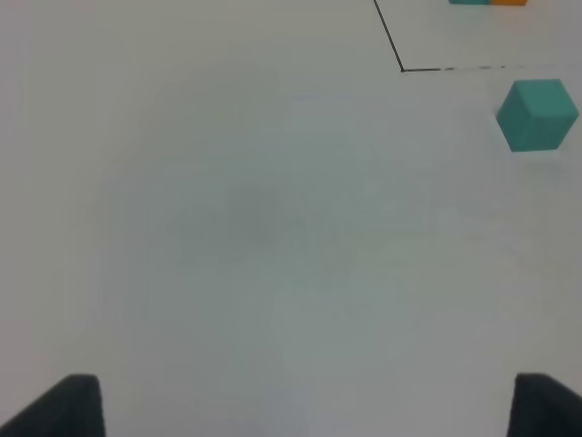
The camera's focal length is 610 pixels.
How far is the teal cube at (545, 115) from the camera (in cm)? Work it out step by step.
Real span ≈ 6.1 cm
Endpoints: (497, 115), (577, 115)
Span in pixels = 577 - 497 = 80 px
Depth = focal length × real span / span in pixels = 610 × 6.1 / 80 = 46.5 cm
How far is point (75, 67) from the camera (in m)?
0.496
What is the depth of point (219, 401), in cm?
34.9
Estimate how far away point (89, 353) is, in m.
0.358
